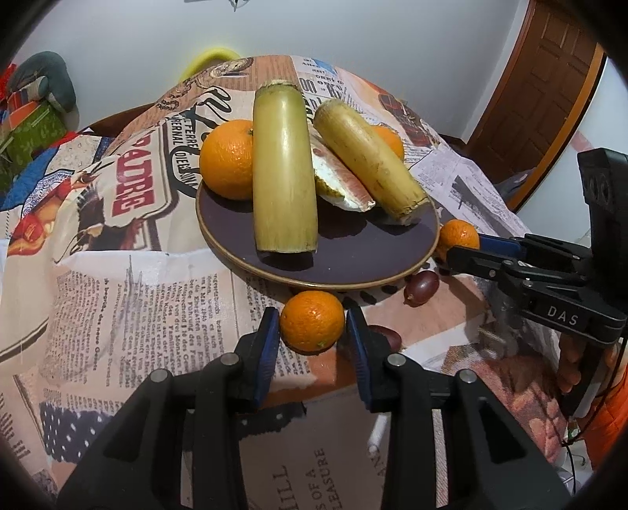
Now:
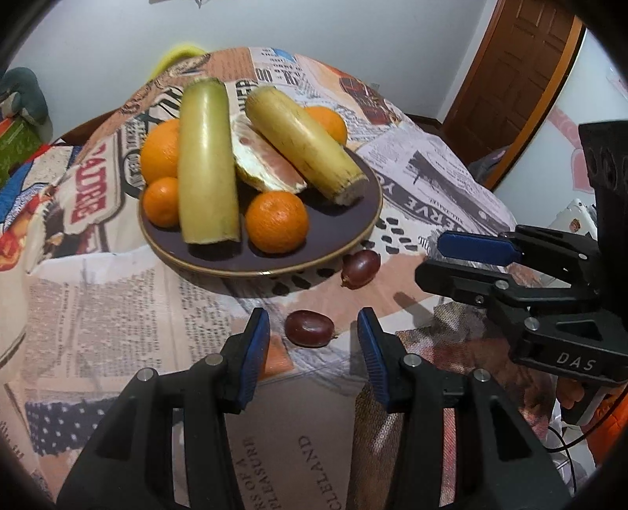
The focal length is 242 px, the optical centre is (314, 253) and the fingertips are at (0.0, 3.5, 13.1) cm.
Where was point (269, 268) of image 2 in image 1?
[340, 283]
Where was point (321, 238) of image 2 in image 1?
[386, 256]
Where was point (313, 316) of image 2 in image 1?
[382, 331]
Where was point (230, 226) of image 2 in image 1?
[312, 238]
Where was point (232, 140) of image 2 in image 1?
[311, 150]
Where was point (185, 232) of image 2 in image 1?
[264, 238]
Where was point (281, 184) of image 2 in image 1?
[356, 200]
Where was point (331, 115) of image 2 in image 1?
[392, 136]
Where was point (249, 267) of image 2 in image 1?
[320, 279]
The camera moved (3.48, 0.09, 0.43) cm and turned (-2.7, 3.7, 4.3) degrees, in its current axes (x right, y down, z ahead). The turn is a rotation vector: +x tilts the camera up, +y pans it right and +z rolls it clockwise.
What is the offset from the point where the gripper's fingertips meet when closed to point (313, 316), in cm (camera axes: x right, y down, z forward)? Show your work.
Match in image 1: (382, 331)
Lens distortion: too large to triangulate
Depth ~ 12.7 cm
Right of the camera = (x - centre x) * depth / focal length = (313 - 314) * 12.7 / 242 = -0.1 cm
Down from the camera = (y - centre y) * depth / focal length = (316 - 253) * 12.7 / 242 = 3.3 cm
Offset = (right, down, depth) - fingertips = (-0.1, 3.3, 12.7) - (0.0, 3.5, 13.1) = (-0.1, -0.2, -0.4) cm
If I closed now, would that point be between the fingertips? yes
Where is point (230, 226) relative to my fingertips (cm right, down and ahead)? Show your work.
Match in image 1: (312, 238)
Lens distortion: small
Corrected for the turn = (312, 238) rotated by (2.7, -3.7, -4.3) degrees = (295, 227)
Shift in x = 295 - 230 = 65 px
Pixels from centre = 295 - 314 = -19 px
Depth = (focal length * move right - pixels from centre * move ahead) / shift = (242 * 3.48 - (-19) * 0.43) / 65 = (842.16 - (-8.17)) / 65 = 850.33 / 65 = 13.1 cm
Right of the camera ~ -4.8 cm
Down from the camera ~ -1.5 cm
Offset = (right, down, depth) - fingertips = (-4.8, -1.5, 13.1) - (0.0, 3.5, 13.1) = (-4.8, -5.0, 0.0) cm
If I closed now, would that point be between the fingertips? no
